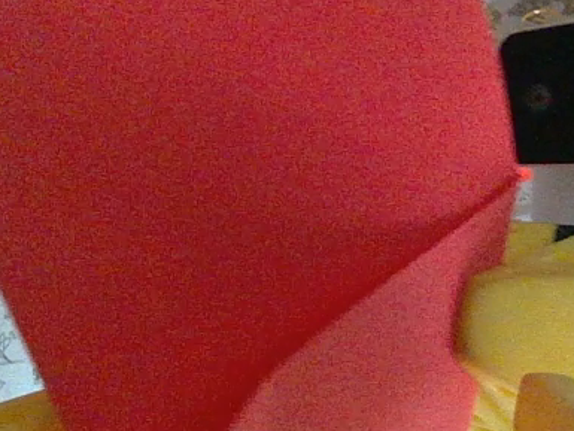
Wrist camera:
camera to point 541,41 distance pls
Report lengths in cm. 17.0 cm
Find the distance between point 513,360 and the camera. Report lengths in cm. 9.9 cm
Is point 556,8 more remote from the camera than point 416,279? yep
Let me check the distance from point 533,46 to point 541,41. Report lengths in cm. 0.3 cm
